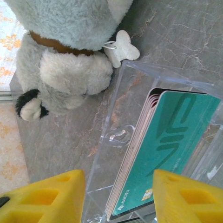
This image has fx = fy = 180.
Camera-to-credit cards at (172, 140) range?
approx. 0.10 m

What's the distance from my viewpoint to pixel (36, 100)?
approx. 0.22 m

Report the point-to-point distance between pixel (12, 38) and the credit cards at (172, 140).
approx. 0.48 m

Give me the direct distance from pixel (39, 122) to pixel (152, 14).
approx. 0.37 m

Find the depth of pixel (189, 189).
approx. 0.07 m

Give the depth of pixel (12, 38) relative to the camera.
approx. 0.44 m

